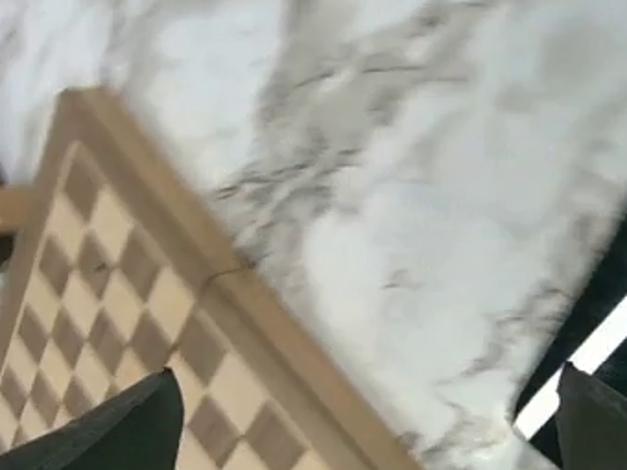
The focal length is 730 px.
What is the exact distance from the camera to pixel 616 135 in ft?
0.76

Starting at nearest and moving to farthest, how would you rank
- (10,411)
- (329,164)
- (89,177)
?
(329,164), (89,177), (10,411)

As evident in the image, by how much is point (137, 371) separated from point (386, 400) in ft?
0.49

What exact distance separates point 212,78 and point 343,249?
110 mm

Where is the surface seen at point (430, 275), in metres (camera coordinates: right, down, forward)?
(0.047, 0.016, 0.289)

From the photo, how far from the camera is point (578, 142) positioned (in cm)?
24.0

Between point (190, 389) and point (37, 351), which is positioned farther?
point (37, 351)

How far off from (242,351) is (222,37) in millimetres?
146

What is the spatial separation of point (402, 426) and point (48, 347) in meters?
0.25

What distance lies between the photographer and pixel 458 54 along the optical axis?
0.878ft

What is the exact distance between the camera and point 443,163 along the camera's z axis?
278mm

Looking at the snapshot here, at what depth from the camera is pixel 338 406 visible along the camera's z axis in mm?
312

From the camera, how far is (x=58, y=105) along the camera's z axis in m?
0.41

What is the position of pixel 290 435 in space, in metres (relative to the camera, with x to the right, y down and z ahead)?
(-0.010, 0.090, 0.323)

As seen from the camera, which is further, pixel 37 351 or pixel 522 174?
pixel 37 351

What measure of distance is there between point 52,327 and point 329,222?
0.22 meters

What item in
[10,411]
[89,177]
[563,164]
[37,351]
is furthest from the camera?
[10,411]

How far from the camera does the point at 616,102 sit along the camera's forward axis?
230mm

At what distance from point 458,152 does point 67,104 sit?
0.23 metres

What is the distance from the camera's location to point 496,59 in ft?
0.84

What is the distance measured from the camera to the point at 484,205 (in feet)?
0.88

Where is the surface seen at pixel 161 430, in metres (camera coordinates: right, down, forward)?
(-0.029, 0.037, 0.139)

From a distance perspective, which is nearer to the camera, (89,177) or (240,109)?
(240,109)
